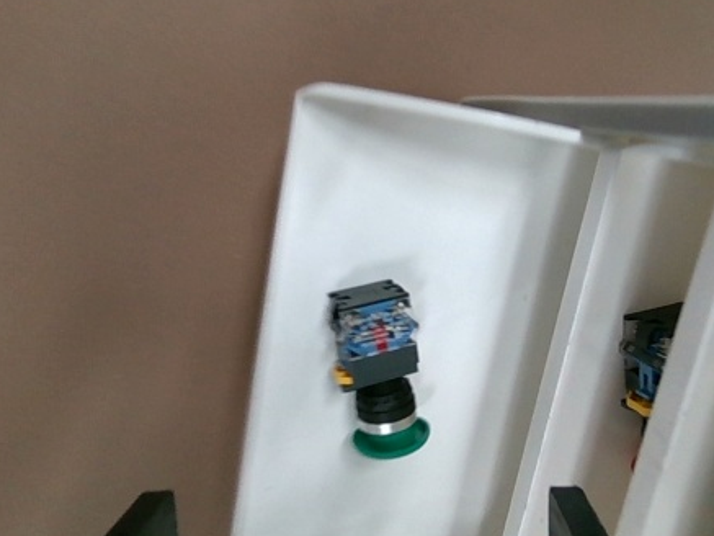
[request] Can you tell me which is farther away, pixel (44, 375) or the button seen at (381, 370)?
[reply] Pixel (44, 375)
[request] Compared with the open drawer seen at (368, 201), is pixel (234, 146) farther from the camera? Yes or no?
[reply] Yes
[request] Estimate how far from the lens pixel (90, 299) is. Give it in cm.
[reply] About 35.6 centimetres
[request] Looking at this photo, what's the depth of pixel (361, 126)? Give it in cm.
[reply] About 27.5 centimetres
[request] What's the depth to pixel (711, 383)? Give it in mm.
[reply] About 191 millimetres
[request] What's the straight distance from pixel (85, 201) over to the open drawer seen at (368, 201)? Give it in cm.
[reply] About 15.6 centimetres
